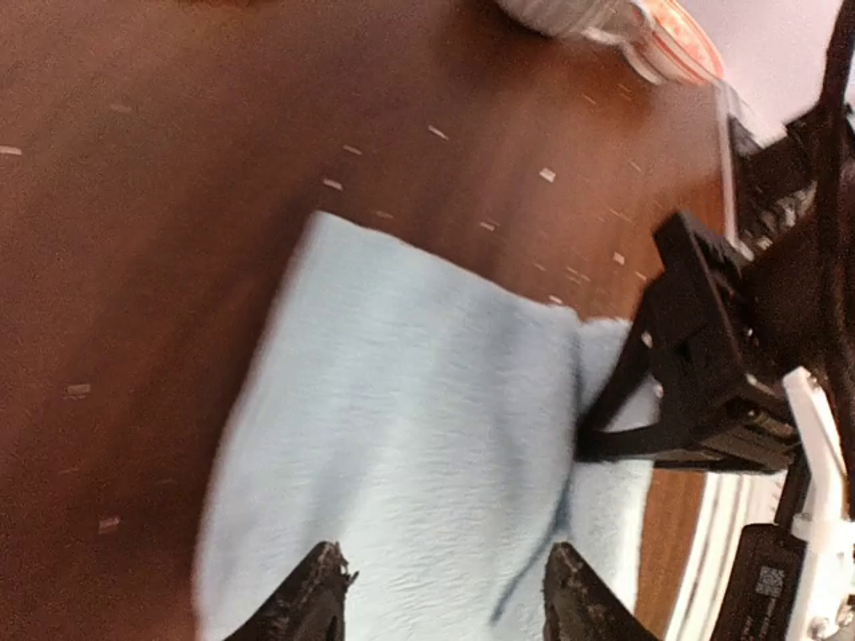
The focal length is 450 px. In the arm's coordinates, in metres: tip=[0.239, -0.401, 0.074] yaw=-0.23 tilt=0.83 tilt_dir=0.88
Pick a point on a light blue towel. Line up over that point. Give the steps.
Light blue towel: pixel (398, 430)
Going straight down, the gripper lands at: (364, 530)
Gap right in the image ~ 0.013 m
Gap up in the image ~ 0.038 m
Image right, in the arm's axes = (cos(yaw), sin(yaw)) = (cos(-0.23), sin(-0.23)) = (0.974, -0.228)
Image up, in the arm's axes = (-sin(yaw), cos(yaw)) = (0.228, 0.974)
Move = gap right * image right + gap up * image up = 0.013 * (0.974, -0.228) + 0.038 * (0.228, 0.974) = (0.021, 0.034) m
Goal = tip + move = (0.239, -0.401) + (0.021, 0.034) = (0.260, -0.367) m
Distance to move = sqrt(0.021**2 + 0.034**2) = 0.040 m
Already lined up (within 0.02 m)? 0.040 >= 0.02, so no
